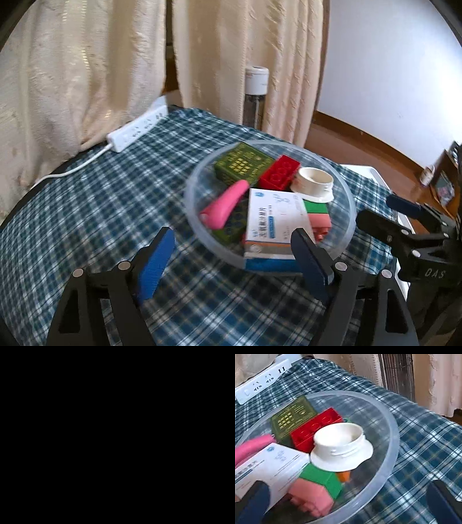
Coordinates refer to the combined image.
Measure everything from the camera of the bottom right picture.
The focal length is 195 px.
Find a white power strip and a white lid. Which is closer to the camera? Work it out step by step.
White power strip: pixel (262, 386), depth: about 48.0 cm
White lid: pixel (340, 447), depth: about 17.3 cm
Comparison: 17.3 < 48.0
Closer: white lid
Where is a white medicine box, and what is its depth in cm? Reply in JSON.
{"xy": [268, 470], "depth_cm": 17.5}
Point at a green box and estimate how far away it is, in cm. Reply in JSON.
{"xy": [293, 419], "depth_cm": 25.4}
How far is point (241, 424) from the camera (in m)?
0.36
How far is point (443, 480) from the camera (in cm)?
16.6
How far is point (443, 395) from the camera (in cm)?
102.0
